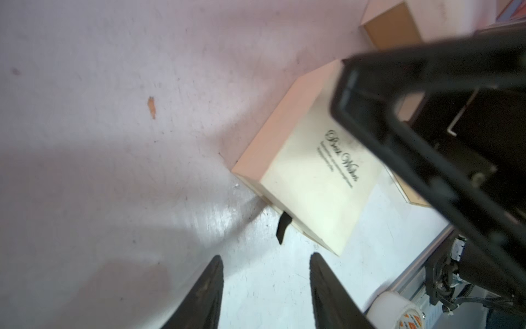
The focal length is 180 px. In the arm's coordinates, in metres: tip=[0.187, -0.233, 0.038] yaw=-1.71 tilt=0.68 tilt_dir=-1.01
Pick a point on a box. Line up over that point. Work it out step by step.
Box: at (304, 163)
Spot straight below the gripper: (241, 243)
Gap right in the picture ≈ 0.018 m
Gap up in the picture ≈ 0.049 m
Picture right, in the arm's axes = (cos(yaw), sin(yaw)) = (cos(-1.71), sin(-1.71)) = (-0.139, -0.990)
Picture up, in the arm's axes = (-sin(yaw), cos(yaw)) = (0.990, -0.139)
Move = gap right * picture right + gap up * picture up = 0.018 * (-0.139, -0.990) + 0.049 * (0.990, -0.139) = (0.046, -0.025) m
Goal = tip + move = (0.187, -0.233) + (0.046, -0.025) = (0.233, -0.258) m
Length of the move = sqrt(0.046^2 + (-0.025)^2) = 0.052 m
Lined up to begin with (within 0.02 m)? 0.052 >= 0.02, so no
